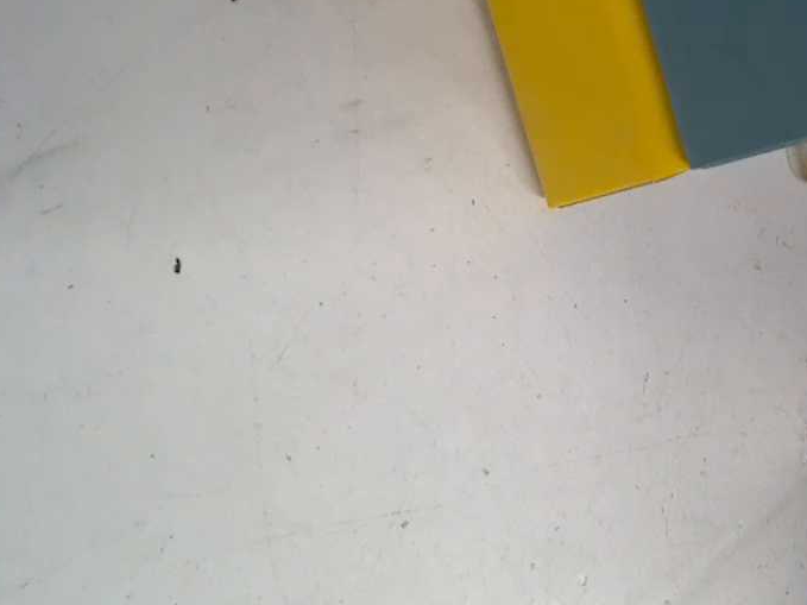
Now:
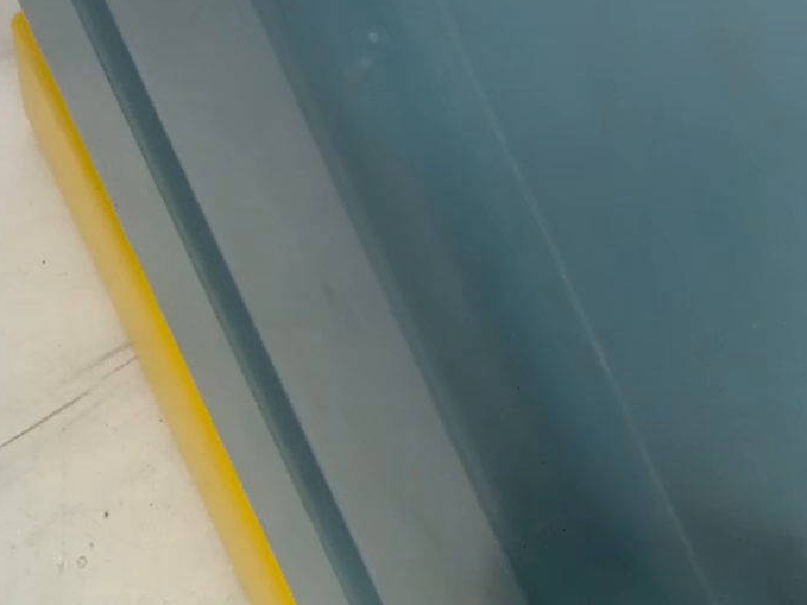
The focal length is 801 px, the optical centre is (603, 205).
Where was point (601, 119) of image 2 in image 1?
out of view
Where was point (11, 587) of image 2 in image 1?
out of view
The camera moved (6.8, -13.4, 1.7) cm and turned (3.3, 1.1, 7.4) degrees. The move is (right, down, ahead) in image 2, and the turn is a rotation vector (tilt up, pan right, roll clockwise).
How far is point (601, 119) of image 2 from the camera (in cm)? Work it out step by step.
Match in image 1: out of view, so can't triangulate
Depth by eye ≈ 9.5 cm
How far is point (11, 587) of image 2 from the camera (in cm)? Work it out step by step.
Match in image 1: out of view, so can't triangulate
Depth by eye ≈ 22.0 cm
